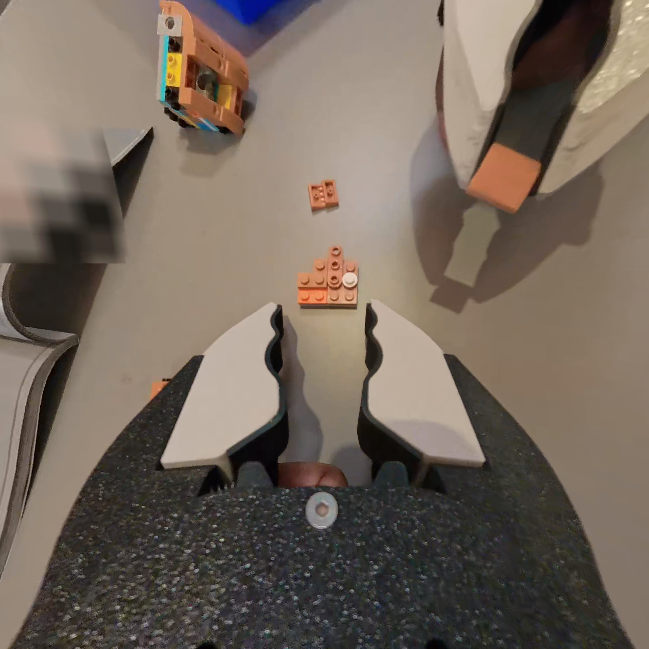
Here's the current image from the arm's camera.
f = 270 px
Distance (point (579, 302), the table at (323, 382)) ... 13.4 cm
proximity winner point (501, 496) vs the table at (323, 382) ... point (501, 496)
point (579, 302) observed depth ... 13.5 cm
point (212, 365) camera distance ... 8.8 cm
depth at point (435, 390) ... 7.9 cm
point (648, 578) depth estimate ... 10.9 cm
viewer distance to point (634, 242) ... 13.7 cm
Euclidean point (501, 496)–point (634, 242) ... 16.4 cm
